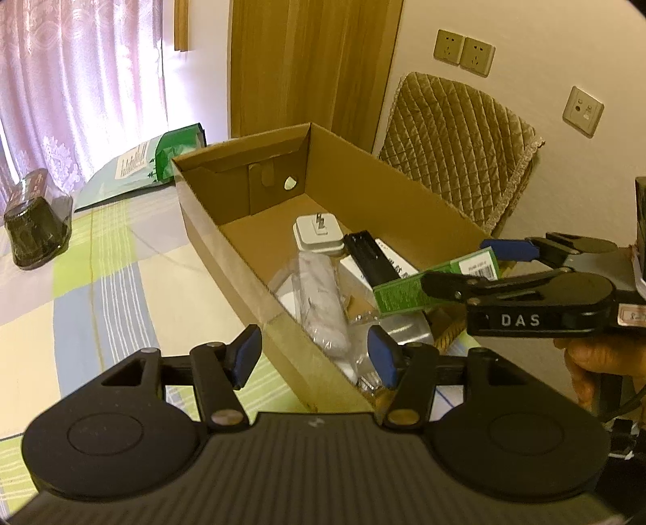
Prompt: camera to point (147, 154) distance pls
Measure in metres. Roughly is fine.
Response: approximately 0.45 m

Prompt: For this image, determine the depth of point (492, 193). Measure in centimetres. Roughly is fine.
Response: approximately 60 cm

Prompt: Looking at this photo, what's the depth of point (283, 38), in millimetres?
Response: approximately 526 mm

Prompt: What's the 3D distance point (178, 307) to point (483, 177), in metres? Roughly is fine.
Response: approximately 0.66 m

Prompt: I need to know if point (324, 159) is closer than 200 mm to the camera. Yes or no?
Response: no

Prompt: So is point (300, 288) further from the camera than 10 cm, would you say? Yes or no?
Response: yes

